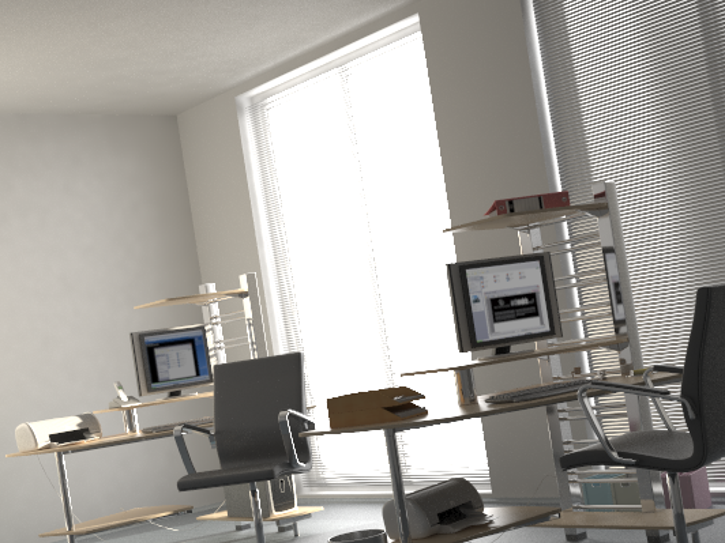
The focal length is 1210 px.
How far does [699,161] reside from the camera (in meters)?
5.85

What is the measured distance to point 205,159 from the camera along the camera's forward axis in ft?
29.9

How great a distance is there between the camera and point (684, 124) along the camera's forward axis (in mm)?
5894

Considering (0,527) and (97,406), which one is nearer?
(0,527)

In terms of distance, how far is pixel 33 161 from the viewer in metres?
8.59

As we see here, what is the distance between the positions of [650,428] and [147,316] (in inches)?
188

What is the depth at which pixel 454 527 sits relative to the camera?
14.8 feet

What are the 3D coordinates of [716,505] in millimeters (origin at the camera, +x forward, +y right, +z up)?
(5741, 1715, -1136)

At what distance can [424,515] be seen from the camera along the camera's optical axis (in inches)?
174

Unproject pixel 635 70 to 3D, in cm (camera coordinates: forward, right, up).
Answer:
(610, 138, 102)

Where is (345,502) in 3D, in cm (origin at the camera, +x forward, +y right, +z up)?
(808, -11, -156)

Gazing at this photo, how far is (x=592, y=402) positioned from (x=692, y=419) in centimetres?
262

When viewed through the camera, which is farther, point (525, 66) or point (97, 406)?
point (97, 406)

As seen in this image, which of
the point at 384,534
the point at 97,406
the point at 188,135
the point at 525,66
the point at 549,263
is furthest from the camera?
the point at 188,135

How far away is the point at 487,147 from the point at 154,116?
10.9ft

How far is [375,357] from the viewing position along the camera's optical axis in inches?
309

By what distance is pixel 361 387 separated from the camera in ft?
26.2

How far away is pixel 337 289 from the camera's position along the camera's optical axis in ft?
27.3

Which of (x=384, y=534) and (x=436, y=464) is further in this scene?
(x=436, y=464)

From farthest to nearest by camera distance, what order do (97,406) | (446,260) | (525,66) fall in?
(97,406) → (446,260) → (525,66)

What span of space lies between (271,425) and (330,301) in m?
2.22

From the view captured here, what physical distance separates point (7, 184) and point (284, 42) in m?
2.24

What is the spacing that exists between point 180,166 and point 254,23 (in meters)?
2.36
